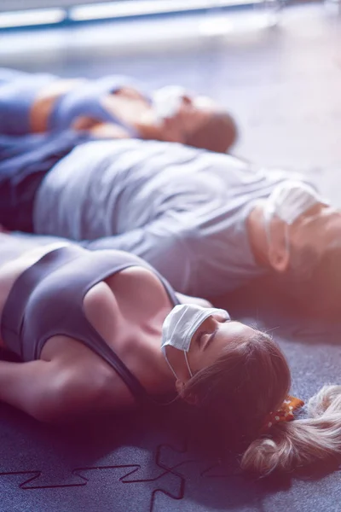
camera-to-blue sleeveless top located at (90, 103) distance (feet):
9
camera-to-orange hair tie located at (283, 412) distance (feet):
6
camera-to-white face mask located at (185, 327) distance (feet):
6
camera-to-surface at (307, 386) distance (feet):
7
